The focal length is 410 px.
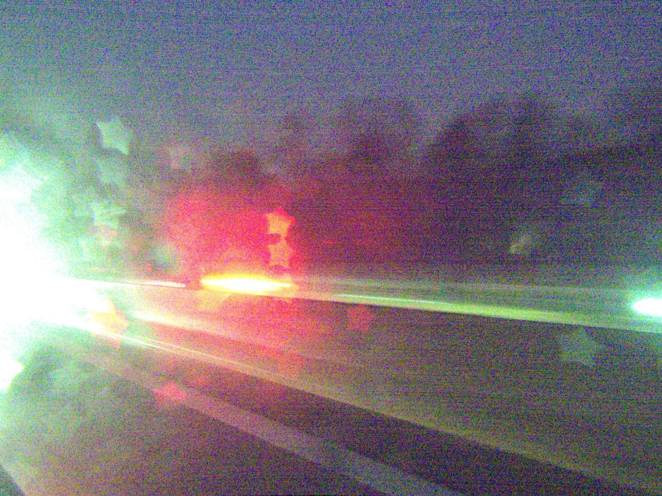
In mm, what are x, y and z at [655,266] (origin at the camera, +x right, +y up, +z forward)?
(16421, -932, 22102)

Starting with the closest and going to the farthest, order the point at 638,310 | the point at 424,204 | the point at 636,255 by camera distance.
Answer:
the point at 638,310, the point at 636,255, the point at 424,204

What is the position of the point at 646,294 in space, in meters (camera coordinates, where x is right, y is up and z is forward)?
(15.32, -2.17, 21.15)

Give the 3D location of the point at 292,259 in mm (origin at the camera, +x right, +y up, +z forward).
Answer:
(-3834, -1103, 41028)

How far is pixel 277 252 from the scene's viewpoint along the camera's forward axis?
43.8m

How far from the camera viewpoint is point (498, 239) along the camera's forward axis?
30005 mm

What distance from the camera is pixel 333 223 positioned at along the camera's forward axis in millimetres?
49001

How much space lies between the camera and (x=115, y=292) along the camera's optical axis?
25.5 ft

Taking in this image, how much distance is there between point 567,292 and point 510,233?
22.8 feet

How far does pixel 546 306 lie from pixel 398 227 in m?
14.2

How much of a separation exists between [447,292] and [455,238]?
5613mm

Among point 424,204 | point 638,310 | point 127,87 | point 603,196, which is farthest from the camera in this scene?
point 424,204

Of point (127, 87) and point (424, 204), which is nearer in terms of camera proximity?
point (127, 87)

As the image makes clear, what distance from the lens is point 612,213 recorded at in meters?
26.5

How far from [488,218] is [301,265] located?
1570 cm

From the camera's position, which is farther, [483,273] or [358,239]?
[358,239]

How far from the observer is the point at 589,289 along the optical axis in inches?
891

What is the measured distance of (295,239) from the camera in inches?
1656

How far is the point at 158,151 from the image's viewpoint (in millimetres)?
1615

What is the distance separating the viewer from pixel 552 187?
34885mm

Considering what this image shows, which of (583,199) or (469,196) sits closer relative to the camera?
(583,199)

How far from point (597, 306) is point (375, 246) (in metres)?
17.4

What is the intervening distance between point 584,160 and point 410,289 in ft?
65.7
